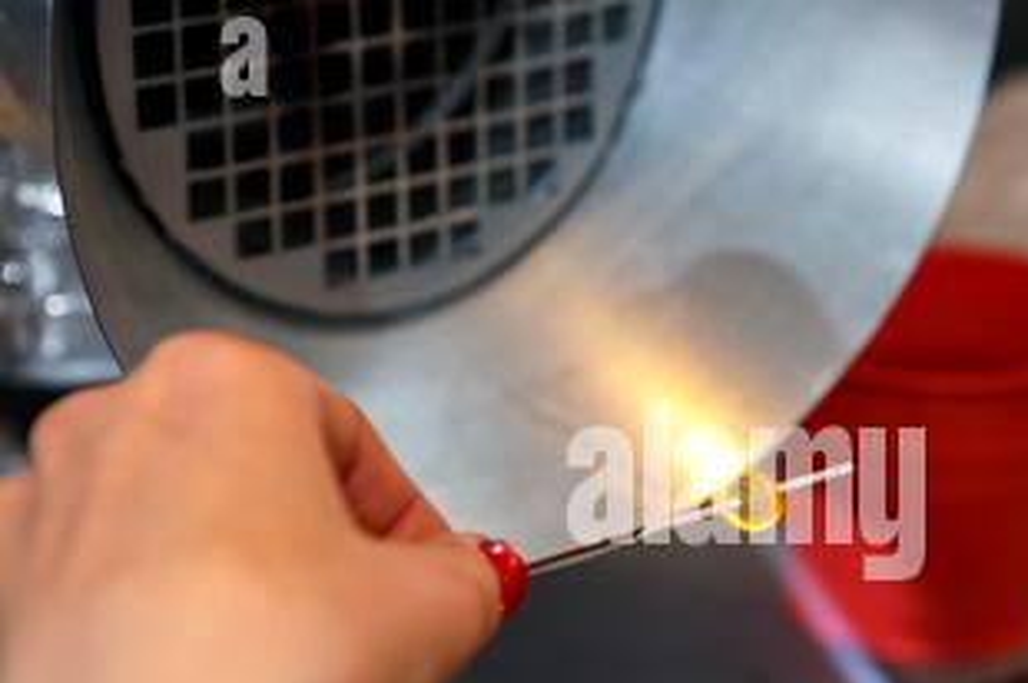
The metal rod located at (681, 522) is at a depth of eight hundred forty-two millimetres.
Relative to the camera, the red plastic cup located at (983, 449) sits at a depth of one thousand thirteen millimetres.
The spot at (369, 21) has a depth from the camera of eight hundred eighty-six millimetres.
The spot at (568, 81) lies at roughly nine hundred twenty-three millimetres from the camera.
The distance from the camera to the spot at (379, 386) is eight hundred ninety millimetres.
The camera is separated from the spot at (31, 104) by seven hundred forty-two millimetres.
